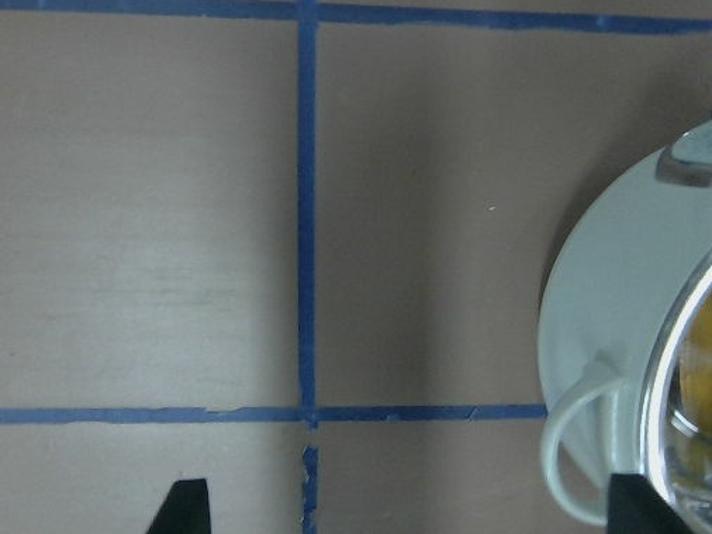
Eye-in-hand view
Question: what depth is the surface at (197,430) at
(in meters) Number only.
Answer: 0.403

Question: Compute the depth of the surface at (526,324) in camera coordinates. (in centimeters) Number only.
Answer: 40.6

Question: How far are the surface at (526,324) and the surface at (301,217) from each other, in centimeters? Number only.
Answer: 15.4

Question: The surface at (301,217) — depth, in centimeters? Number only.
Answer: 38.0

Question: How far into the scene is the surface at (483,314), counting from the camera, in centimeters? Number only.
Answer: 40.2

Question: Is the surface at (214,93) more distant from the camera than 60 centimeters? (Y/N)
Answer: N

